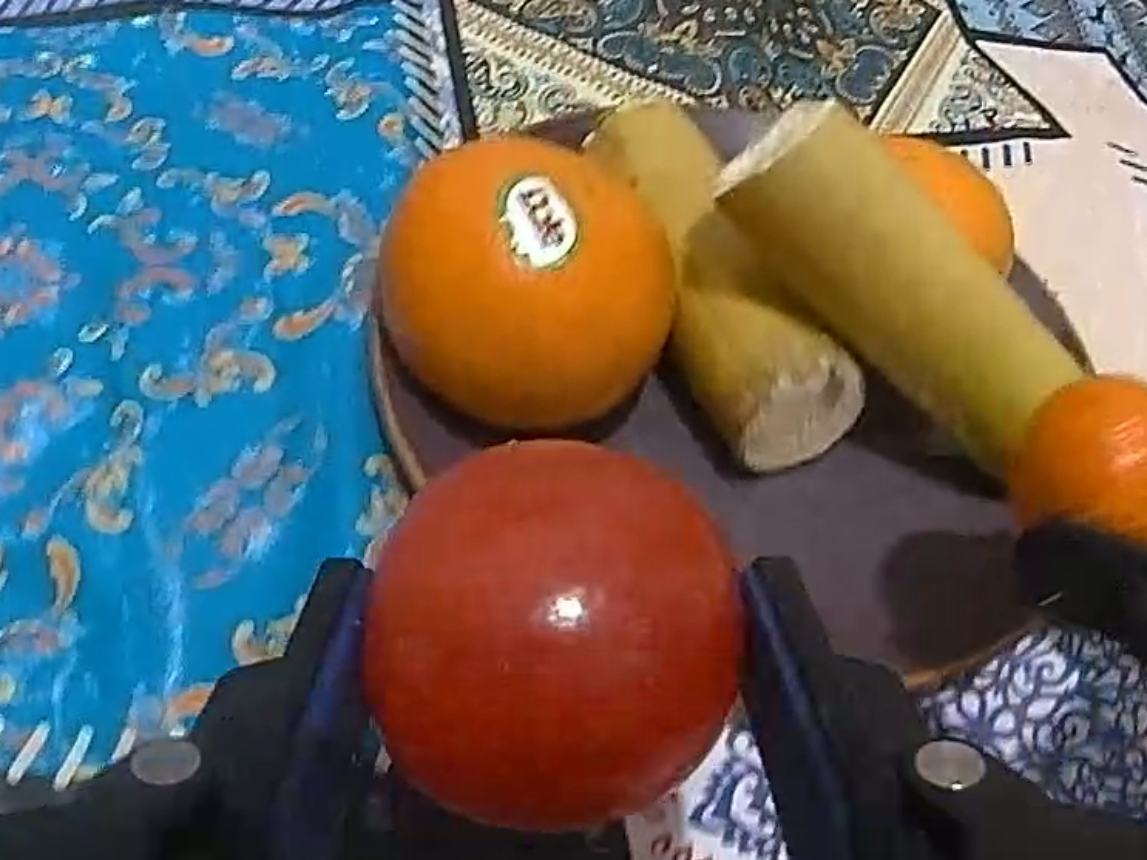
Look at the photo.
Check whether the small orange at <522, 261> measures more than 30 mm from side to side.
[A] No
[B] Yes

[B]

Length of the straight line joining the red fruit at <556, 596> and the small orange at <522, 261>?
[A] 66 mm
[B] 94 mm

[B]

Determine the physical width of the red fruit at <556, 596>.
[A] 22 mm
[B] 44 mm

[B]

